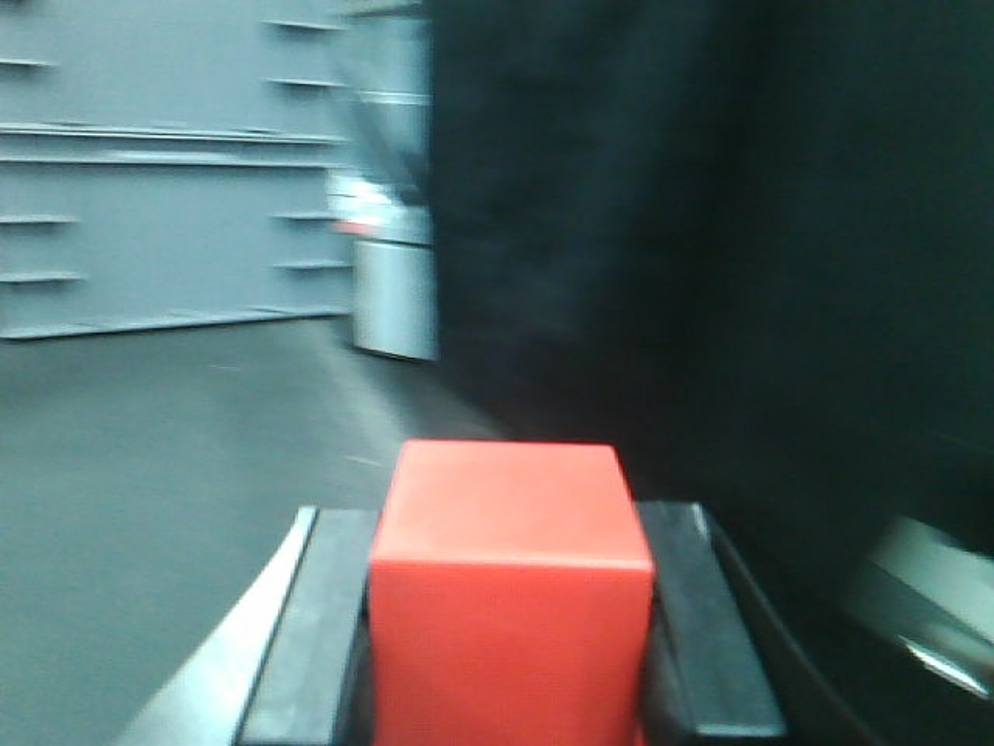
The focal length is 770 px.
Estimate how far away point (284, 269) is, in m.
0.99
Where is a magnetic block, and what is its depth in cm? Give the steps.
Location: (513, 560)
Opposite edges: (370, 593), (649, 593)
Apparent size = 649 - 370 = 279 px
True size: about 3.1 cm
Depth = focal length * true size / apparent size = 770 * 3.1 / 279 = 8.6 cm
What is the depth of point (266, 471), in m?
0.67
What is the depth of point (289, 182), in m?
1.05
